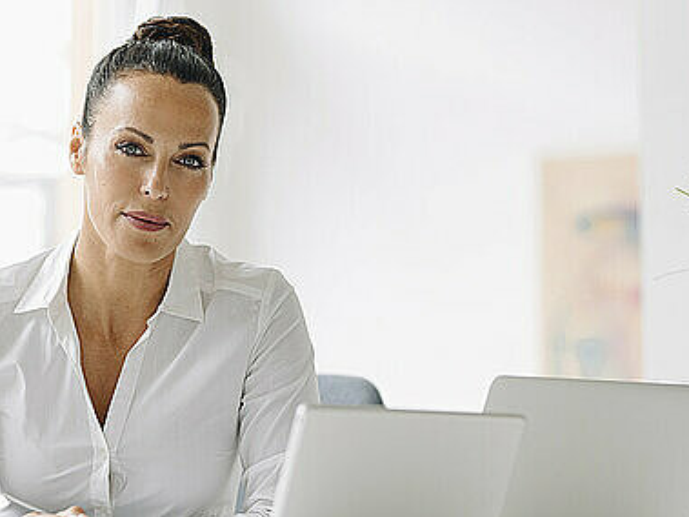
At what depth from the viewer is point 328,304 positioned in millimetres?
4345

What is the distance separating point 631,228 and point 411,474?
2760mm

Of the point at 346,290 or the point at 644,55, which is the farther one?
the point at 346,290

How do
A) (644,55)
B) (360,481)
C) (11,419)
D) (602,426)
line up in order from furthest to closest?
(644,55) → (11,419) → (602,426) → (360,481)

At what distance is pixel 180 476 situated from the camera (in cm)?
195

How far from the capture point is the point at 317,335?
435 cm

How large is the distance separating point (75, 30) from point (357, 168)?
3.06 feet

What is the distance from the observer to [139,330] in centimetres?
201

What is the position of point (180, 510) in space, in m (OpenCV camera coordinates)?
(-0.22, 0.34, 1.95)

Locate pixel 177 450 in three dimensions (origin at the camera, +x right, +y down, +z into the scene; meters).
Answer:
(-0.23, 0.26, 1.95)

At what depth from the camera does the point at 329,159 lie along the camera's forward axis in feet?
14.4

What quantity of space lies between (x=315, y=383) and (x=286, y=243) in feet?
7.94

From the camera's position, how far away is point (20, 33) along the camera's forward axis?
3.83 meters

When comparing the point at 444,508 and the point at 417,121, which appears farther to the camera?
the point at 417,121

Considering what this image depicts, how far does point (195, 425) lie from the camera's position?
6.42 ft

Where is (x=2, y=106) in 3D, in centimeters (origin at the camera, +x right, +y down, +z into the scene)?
(-91, -40, 377)

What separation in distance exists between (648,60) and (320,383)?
1.62m

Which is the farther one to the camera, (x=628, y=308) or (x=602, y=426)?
(x=628, y=308)

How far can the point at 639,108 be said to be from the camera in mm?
3619

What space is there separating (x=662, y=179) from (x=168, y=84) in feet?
6.11

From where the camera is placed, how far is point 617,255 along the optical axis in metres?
3.83

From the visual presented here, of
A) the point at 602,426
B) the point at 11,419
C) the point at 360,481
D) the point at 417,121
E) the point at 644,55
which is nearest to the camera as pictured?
the point at 360,481

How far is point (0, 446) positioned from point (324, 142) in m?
2.57
